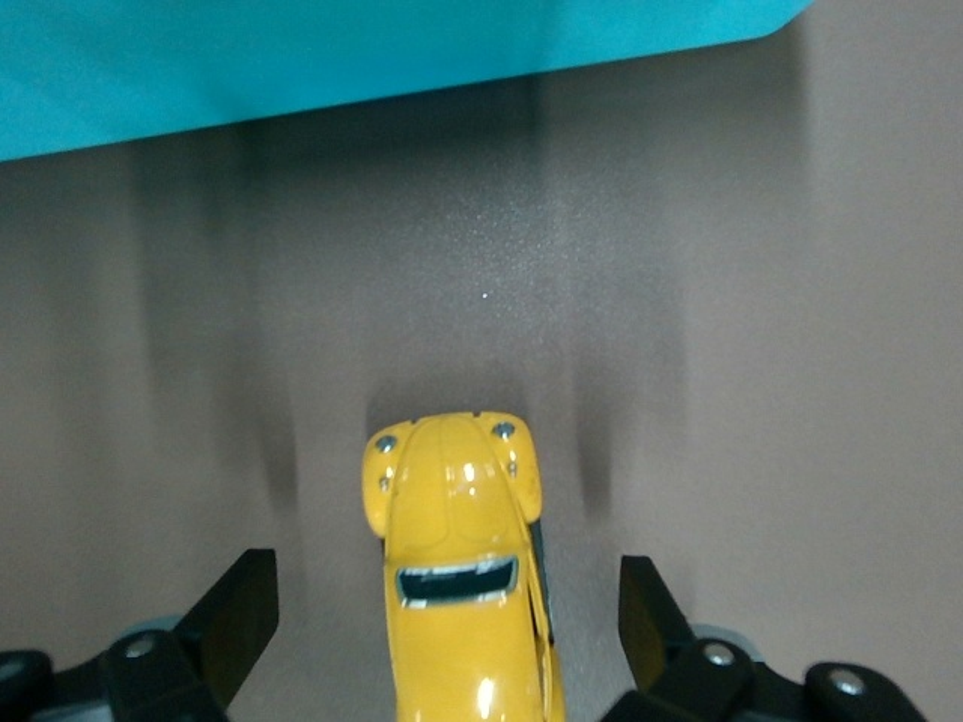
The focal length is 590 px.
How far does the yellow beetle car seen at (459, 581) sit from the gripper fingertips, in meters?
0.032 meters.
